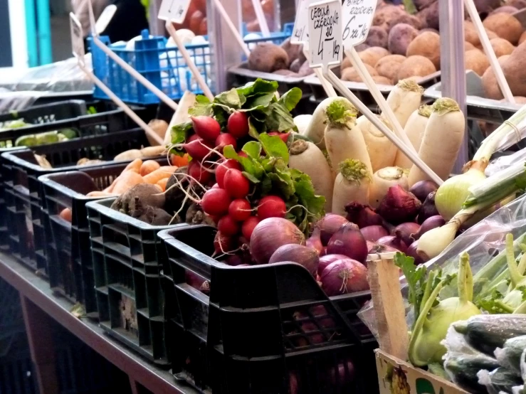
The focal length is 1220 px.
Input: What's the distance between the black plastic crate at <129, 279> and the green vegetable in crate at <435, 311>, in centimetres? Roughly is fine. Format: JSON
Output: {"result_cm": 70}
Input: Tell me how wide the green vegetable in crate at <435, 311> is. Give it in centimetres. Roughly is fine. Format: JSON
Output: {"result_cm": 7}
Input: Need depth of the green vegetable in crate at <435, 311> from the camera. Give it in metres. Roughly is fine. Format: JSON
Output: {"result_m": 1.38}
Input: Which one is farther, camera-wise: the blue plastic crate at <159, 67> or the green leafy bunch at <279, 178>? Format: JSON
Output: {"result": "blue plastic crate"}
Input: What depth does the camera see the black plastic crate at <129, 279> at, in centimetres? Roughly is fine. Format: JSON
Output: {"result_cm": 195}
